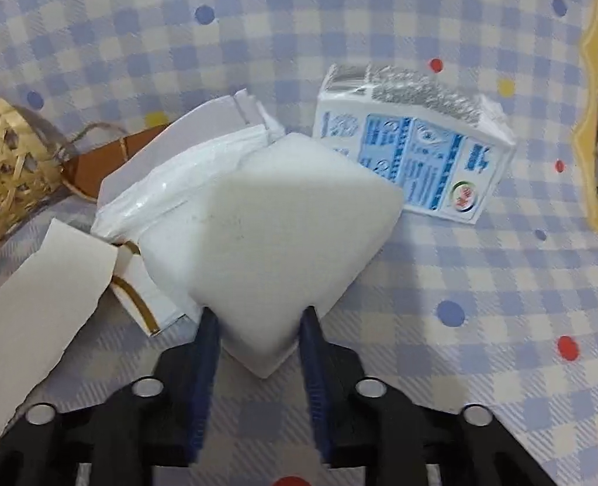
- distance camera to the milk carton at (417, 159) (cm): 18.1
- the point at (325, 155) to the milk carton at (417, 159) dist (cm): 5.2
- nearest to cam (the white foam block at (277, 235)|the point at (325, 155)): white foam block at (277, 235)
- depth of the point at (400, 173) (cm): 18.9
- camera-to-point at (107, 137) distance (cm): 21.9
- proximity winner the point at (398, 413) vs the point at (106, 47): point at (398, 413)
